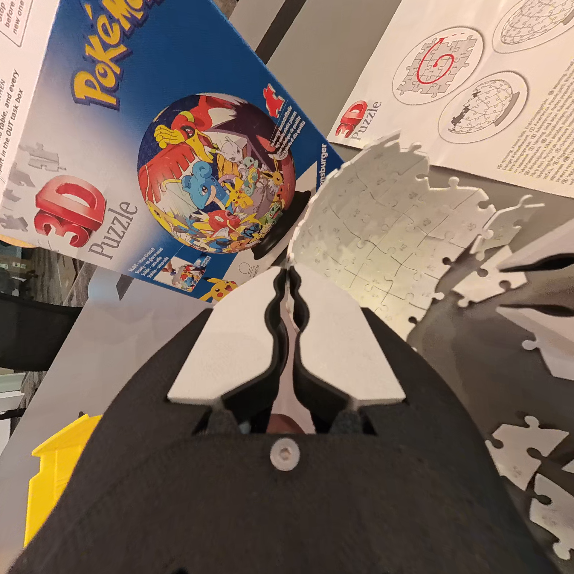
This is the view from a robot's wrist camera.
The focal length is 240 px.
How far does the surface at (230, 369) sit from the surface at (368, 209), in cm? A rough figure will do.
~15 centimeters

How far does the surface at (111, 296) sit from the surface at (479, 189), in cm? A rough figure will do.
~64 centimeters

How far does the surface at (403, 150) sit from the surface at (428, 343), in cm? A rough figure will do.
~13 centimeters

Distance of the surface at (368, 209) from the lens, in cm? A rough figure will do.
~17 centimeters

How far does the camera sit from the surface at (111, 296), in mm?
~536 millimeters

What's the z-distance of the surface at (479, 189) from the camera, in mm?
~140 millimeters

